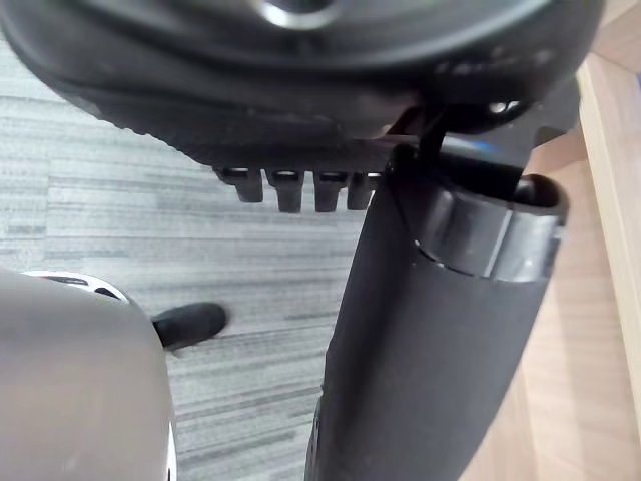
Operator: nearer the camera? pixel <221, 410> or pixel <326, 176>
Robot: pixel <326, 176>
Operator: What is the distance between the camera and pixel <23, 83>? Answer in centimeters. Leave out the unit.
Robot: 50.4
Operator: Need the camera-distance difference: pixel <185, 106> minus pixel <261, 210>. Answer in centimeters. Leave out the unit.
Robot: -58.5
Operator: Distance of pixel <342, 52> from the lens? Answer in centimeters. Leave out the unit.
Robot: 3.6
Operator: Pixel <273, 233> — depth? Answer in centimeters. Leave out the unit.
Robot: 63.2
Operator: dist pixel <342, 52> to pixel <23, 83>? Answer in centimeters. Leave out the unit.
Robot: 76.3
